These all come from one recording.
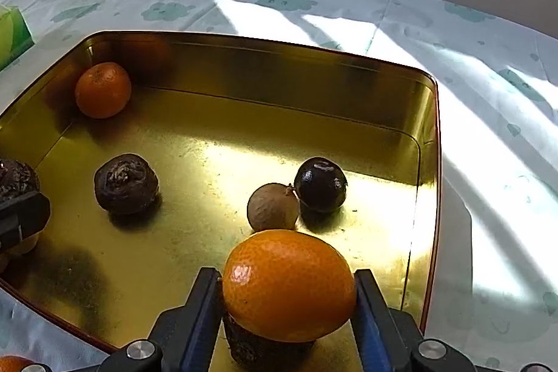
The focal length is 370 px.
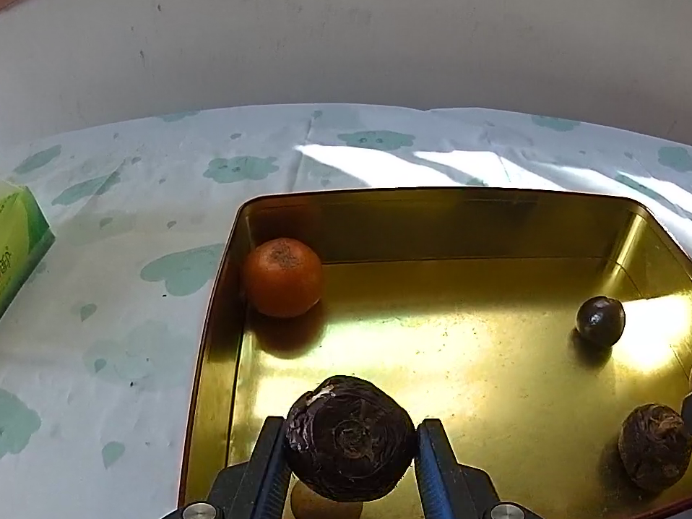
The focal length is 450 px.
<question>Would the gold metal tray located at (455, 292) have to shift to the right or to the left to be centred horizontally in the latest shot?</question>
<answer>left</answer>
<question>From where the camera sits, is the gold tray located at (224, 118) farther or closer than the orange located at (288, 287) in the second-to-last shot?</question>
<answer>farther</answer>
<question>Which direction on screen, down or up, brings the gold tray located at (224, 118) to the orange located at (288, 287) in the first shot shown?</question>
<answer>down</answer>
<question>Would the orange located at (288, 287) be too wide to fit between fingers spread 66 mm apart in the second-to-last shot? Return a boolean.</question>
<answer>false</answer>
